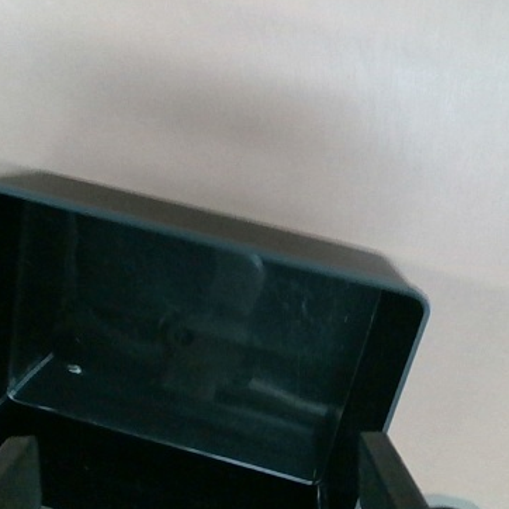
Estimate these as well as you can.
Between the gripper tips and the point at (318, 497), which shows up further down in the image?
The point at (318, 497) is further down in the image.
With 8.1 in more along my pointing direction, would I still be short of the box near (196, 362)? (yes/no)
yes
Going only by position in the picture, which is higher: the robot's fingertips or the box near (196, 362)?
In the picture, the box near (196, 362) appears higher than the robot's fingertips.
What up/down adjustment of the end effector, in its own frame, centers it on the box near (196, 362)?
Go 3.1 in down.
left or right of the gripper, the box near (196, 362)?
Left for the box near (196, 362).
